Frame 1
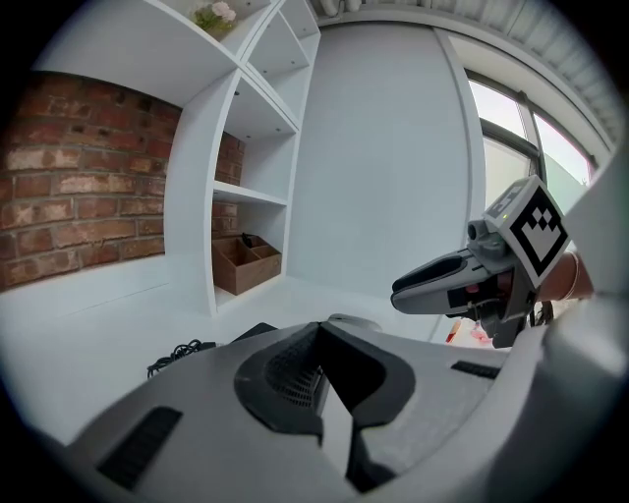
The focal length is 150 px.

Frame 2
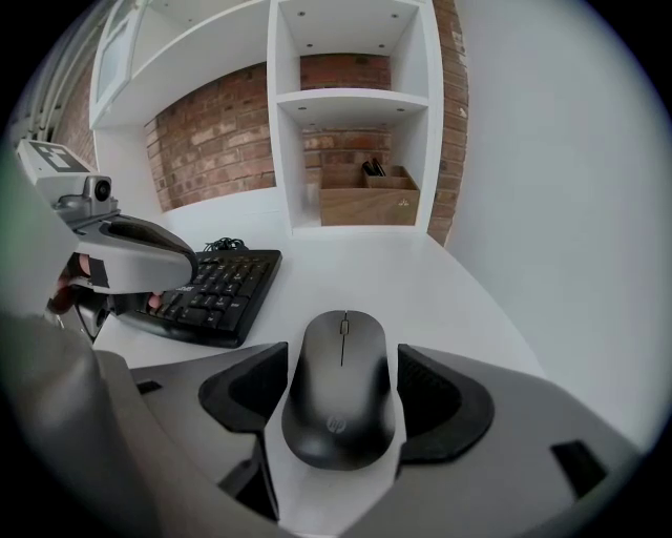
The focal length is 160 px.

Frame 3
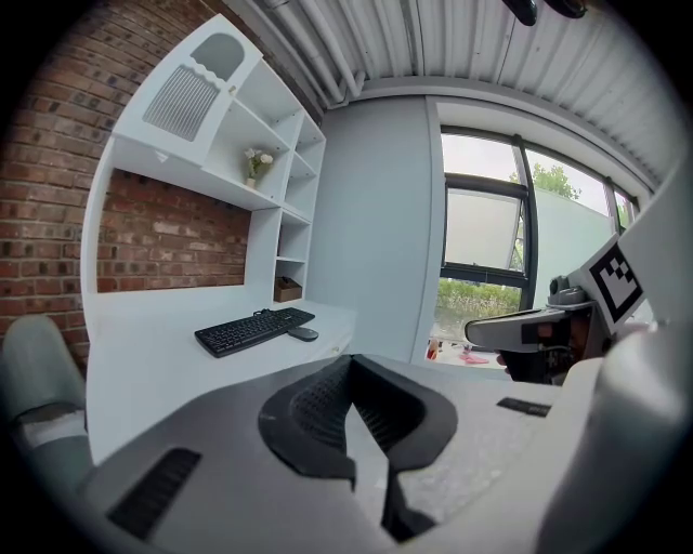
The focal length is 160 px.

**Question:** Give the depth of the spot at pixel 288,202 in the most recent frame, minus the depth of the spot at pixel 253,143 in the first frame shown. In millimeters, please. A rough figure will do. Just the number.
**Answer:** 579

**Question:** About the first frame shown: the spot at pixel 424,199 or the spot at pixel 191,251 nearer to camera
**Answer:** spot at pixel 191,251

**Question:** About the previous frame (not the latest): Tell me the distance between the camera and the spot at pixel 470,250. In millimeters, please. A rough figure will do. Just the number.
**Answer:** 513

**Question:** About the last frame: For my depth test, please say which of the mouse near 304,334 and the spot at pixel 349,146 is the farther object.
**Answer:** spot at pixel 349,146

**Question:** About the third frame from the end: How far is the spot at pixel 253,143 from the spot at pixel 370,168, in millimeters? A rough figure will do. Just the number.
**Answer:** 431

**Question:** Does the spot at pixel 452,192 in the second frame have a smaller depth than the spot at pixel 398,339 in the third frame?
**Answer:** Yes

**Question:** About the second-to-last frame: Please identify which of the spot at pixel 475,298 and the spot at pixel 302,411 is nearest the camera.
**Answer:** spot at pixel 302,411

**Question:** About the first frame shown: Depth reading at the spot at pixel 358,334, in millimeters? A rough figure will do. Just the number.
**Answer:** 83

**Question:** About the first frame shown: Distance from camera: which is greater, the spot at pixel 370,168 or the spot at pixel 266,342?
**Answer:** spot at pixel 370,168

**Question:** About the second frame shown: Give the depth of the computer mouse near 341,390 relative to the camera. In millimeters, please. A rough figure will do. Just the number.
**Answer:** 68

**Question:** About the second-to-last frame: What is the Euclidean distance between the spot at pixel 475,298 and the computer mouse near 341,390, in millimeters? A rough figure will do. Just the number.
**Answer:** 182

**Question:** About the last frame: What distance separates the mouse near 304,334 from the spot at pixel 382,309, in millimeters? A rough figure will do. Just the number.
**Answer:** 771

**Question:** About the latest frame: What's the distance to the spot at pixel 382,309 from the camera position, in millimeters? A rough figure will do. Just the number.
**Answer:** 1151

